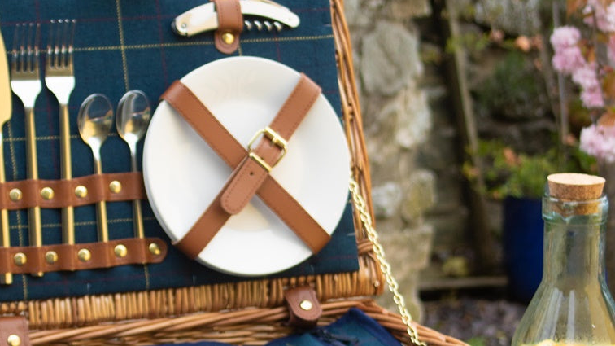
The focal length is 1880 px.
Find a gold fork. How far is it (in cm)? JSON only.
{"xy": [29, 98], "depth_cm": 152.1}
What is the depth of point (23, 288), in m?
1.527
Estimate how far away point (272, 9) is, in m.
1.590
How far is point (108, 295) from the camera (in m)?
1.563
